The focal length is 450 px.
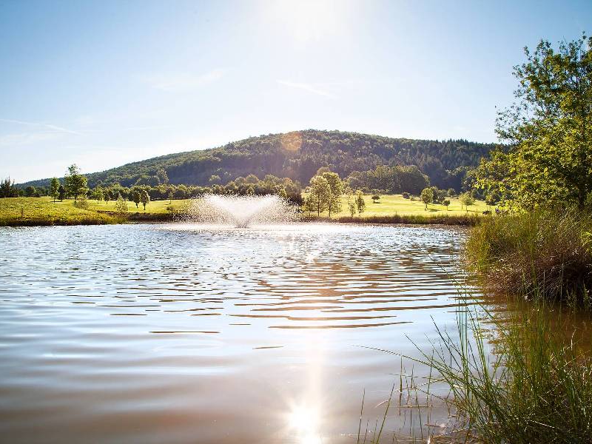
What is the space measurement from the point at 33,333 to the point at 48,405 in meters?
3.31

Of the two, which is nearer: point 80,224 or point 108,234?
point 108,234

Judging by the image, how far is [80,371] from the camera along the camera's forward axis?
532 cm

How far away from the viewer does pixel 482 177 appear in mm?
25015

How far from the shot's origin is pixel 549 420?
3.16 m

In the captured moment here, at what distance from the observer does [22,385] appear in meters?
4.83

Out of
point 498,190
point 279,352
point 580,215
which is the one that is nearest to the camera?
point 279,352

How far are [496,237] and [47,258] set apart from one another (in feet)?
56.8

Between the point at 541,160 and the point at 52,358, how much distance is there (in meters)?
16.3

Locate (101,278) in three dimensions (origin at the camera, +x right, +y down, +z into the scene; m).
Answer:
(-5.87, 1.70, 13.43)

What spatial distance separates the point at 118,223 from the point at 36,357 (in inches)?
2768

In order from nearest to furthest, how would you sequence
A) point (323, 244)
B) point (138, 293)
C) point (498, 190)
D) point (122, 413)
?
1. point (122, 413)
2. point (138, 293)
3. point (498, 190)
4. point (323, 244)

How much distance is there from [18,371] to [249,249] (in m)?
18.9

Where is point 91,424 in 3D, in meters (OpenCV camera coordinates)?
(-1.79, 1.77, 3.90)

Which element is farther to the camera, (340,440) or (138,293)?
(138,293)

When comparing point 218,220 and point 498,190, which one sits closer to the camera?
point 498,190

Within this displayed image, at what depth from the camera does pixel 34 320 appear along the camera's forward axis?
7.93 m

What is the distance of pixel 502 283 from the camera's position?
11.0 metres

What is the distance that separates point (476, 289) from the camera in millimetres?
11151

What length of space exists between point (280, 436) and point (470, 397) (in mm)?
1926

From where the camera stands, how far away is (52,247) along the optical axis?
24446 millimetres

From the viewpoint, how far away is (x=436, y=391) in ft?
15.4

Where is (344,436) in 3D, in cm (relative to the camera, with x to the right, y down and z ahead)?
(40, 175, 371)
